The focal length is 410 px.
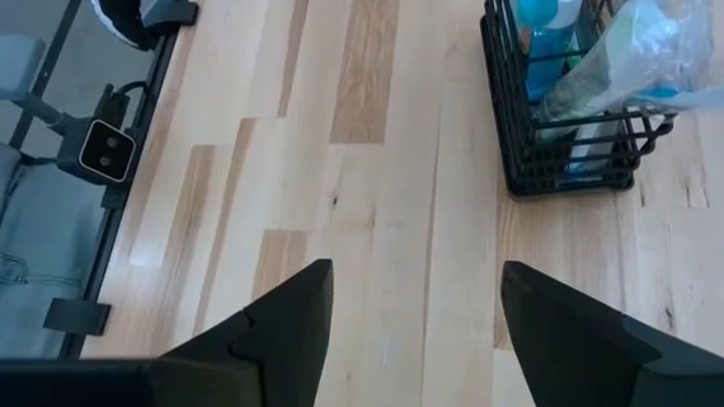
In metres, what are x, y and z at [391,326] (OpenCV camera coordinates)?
(0.021, 0.084, 0.281)

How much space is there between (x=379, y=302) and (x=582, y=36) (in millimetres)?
212

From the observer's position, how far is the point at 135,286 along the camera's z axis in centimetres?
34.5

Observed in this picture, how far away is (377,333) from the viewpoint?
0.924 ft

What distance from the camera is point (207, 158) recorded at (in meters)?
0.369

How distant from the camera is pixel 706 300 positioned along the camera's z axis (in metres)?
0.235

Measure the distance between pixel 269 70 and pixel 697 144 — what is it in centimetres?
34.2

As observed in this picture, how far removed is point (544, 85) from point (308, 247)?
198 mm

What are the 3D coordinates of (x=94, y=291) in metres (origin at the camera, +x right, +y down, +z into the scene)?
(-0.226, 0.075, 0.355)

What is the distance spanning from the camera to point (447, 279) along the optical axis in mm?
281

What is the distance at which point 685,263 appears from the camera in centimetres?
24.5

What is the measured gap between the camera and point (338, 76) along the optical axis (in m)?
0.361

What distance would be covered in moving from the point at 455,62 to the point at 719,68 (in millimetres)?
213

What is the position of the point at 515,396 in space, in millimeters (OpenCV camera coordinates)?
(94, 118, 247)

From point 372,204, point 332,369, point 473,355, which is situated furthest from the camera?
point 372,204

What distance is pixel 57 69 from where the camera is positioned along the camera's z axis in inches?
68.33

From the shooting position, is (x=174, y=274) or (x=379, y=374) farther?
(x=174, y=274)

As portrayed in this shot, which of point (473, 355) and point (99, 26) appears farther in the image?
point (99, 26)

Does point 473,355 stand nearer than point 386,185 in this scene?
Yes

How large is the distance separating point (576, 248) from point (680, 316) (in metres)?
0.068

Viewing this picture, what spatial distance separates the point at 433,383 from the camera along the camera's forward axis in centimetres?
26.2

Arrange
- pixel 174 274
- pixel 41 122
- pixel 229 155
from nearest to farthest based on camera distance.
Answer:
pixel 174 274
pixel 229 155
pixel 41 122

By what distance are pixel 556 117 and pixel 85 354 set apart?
0.383m
